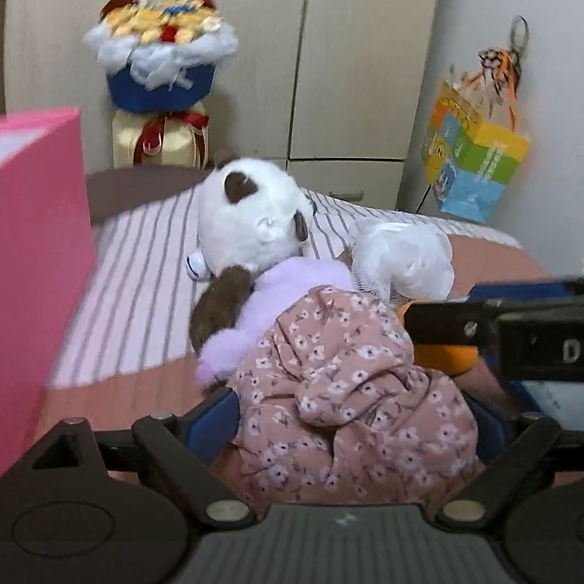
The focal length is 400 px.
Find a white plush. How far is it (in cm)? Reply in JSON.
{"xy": [250, 233], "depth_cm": 22.0}
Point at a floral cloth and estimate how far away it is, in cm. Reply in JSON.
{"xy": [343, 421], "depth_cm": 12.1}
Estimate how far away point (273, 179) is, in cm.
23.2
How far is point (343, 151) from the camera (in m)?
1.013
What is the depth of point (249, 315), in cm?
18.9
